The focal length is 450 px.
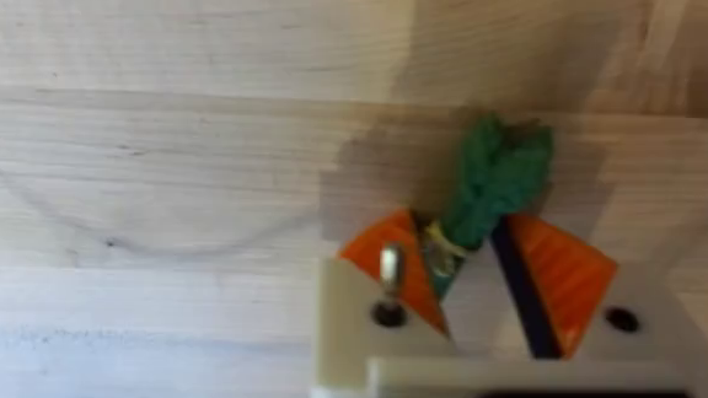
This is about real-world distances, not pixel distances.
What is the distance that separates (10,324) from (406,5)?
260 mm

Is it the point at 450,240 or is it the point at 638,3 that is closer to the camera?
the point at 638,3

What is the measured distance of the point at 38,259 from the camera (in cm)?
21.2

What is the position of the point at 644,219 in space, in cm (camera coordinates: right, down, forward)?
(12.7, 0.9, 19.8)

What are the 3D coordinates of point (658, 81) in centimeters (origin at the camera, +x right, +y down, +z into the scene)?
(10.9, -4.2, 16.2)

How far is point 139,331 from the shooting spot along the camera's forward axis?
0.242m

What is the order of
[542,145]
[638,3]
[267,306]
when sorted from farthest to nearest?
1. [267,306]
2. [542,145]
3. [638,3]

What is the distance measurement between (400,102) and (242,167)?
0.068 m

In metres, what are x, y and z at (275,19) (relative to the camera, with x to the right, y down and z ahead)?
(-0.026, -0.060, 0.149)

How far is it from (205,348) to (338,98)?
6.59 inches

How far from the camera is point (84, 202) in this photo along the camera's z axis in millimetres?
192

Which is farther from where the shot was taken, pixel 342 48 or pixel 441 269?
pixel 441 269

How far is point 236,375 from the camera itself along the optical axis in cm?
26.5

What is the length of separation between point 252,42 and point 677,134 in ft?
0.535

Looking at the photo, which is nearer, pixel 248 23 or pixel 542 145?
pixel 248 23

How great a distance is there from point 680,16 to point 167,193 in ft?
0.654

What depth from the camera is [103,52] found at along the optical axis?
0.155m

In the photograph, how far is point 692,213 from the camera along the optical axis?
196mm

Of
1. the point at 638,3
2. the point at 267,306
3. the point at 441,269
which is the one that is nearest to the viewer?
the point at 638,3

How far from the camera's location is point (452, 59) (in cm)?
15.7

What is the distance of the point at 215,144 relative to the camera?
176 mm

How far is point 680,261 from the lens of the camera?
0.212m

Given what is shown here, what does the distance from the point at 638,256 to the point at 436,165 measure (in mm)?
111
